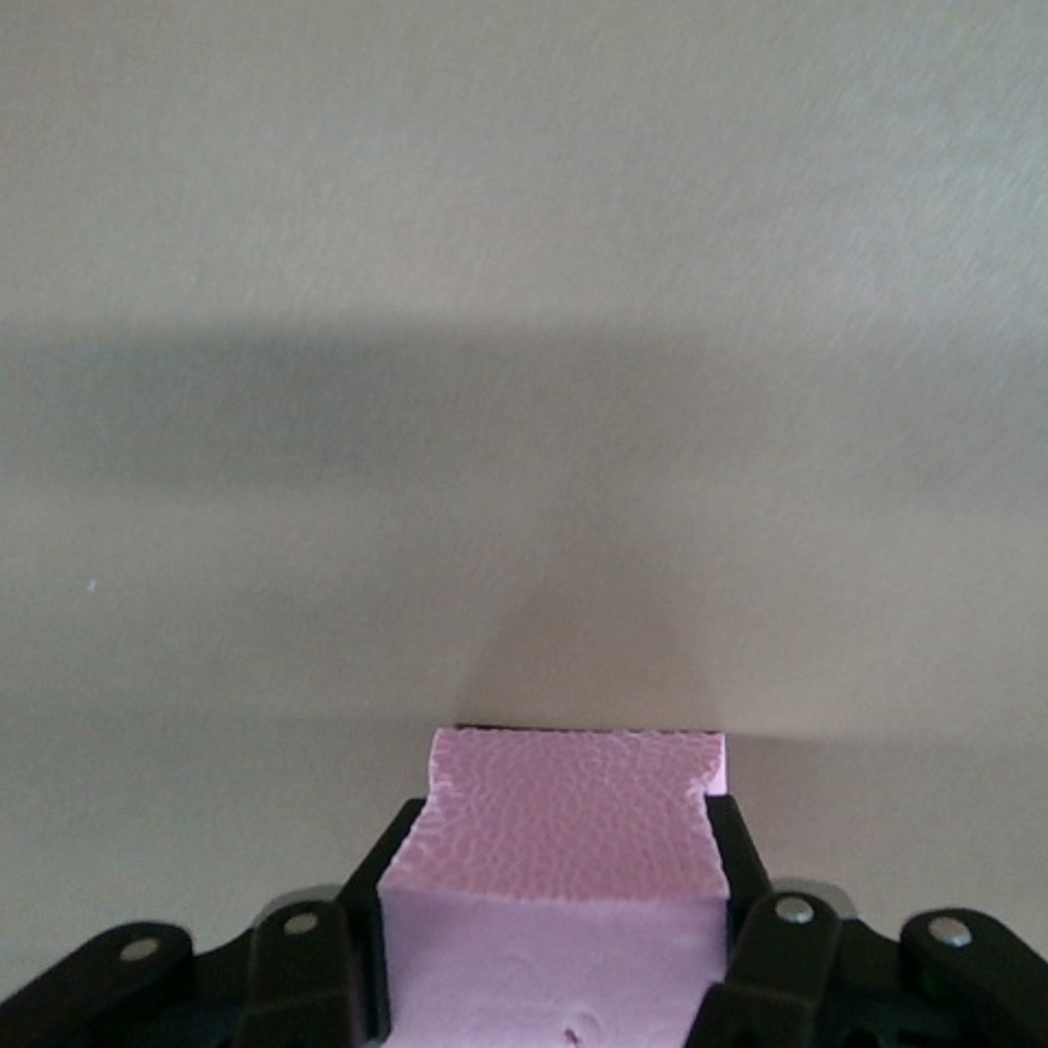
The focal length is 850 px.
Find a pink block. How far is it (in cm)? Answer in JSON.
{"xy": [555, 885], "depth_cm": 12.7}
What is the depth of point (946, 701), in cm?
16.9
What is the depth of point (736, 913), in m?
0.119
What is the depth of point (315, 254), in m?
0.157
